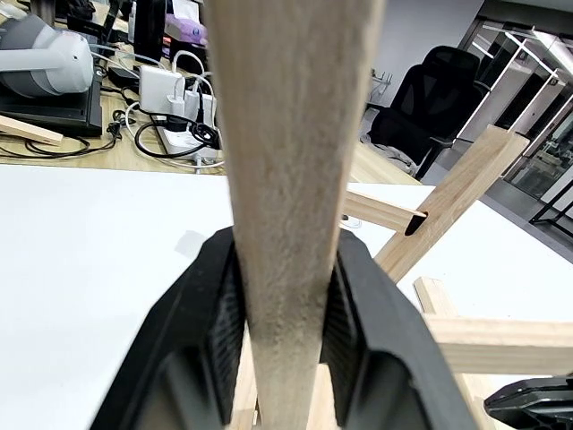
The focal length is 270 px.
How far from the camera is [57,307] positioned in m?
0.211

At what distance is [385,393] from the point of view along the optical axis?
50mm

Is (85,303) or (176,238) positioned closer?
(85,303)

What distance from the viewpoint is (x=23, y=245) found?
0.242 m

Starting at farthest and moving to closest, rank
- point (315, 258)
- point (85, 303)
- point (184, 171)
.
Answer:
point (184, 171)
point (85, 303)
point (315, 258)

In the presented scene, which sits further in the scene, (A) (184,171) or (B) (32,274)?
(A) (184,171)

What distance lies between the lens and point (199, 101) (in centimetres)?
50.3

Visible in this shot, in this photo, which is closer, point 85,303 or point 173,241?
point 85,303

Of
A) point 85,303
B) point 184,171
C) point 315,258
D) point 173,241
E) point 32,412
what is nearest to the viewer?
point 315,258

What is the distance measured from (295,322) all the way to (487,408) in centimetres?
18.6

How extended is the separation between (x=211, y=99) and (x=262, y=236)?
1.771 ft

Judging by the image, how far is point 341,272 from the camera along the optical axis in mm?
65

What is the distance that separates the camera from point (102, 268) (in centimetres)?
25.2

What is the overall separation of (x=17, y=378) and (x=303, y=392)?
192mm

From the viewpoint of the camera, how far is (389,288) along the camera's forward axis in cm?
6.1

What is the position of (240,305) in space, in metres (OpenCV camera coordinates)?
(-0.011, 0.021, 0.069)

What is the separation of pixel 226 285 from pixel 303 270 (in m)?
0.018

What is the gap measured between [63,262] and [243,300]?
255mm

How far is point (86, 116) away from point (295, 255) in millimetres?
514

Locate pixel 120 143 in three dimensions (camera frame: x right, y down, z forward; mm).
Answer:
(-270, -128, 448)

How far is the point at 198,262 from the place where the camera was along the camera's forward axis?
68 mm

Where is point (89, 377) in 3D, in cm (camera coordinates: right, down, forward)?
(-13.1, 10.5, 18.2)

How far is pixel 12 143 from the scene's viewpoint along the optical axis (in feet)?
1.151
